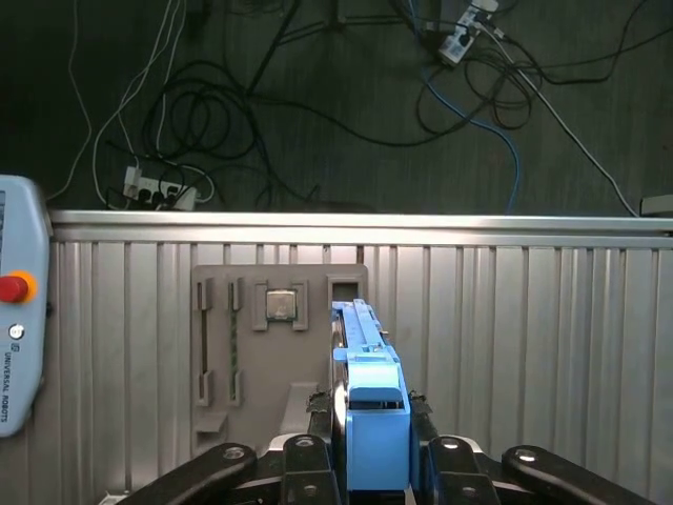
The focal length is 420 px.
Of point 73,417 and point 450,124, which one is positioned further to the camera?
point 450,124

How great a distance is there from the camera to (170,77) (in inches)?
51.91

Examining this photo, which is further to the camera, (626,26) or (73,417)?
(626,26)

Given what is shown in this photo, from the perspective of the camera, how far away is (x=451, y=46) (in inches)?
50.91

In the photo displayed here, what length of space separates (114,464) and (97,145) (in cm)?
114.3

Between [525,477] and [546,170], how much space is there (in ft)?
4.67

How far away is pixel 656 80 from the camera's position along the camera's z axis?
4.331 feet

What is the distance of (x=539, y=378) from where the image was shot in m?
0.50

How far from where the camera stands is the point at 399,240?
19.59 inches

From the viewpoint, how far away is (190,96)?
4.327 feet

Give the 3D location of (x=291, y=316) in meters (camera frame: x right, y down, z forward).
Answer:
(-0.051, 0.067, 0.477)

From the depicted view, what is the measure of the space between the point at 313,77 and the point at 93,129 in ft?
2.40

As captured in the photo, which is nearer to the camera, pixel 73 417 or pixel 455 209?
pixel 73 417

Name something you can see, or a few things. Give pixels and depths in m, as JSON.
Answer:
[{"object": "grey fixture plate", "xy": [247, 359], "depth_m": 0.490}, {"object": "ribbed metal table", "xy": [505, 337], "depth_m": 0.501}, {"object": "disk", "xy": [360, 348], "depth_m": 0.162}, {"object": "small square chip", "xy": [279, 305], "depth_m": 0.477}, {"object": "teach pendant", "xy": [16, 305], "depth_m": 0.458}]

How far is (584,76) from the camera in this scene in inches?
51.96

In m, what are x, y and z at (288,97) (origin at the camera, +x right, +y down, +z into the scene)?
(-0.152, -0.508, 1.316)

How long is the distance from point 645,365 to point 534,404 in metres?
0.14

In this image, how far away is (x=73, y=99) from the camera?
1.33m
